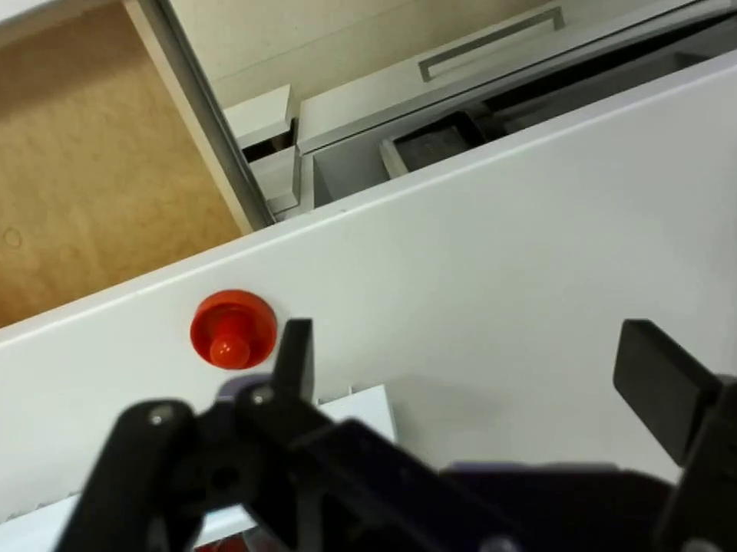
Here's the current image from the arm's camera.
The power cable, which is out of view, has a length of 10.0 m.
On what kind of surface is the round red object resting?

The round red object is resting on a smooth white surface.

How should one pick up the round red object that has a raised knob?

Grip it by its raised knob.

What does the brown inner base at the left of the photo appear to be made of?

It appears to be made of wood.

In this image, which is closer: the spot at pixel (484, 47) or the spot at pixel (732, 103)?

spot at pixel (732, 103)

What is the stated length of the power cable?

10.0 m

